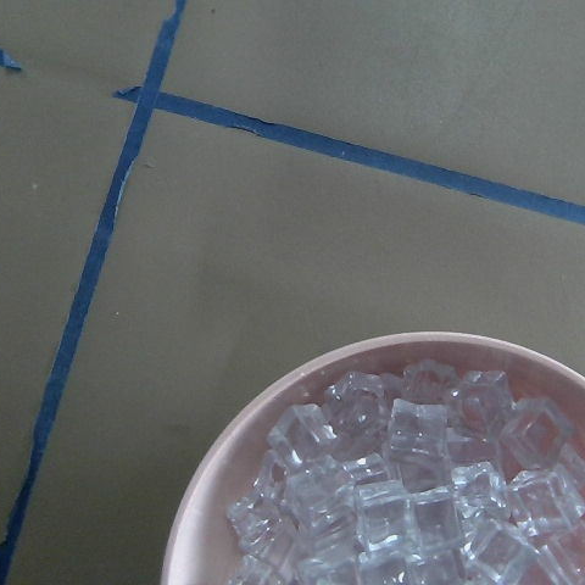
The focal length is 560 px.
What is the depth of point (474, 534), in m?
0.244
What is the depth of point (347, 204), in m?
0.314
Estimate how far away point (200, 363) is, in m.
0.309
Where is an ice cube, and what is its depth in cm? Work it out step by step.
Location: (534, 435)
Opposite edges: (520, 462), (553, 402)
Apparent size = sqrt((553 - 520)**2 + (462 - 402)**2) = 68 px
True size ~ 3.0 cm
Depth = focal length * true size / apparent size = 560 * 3.0 / 68 = 24.7 cm
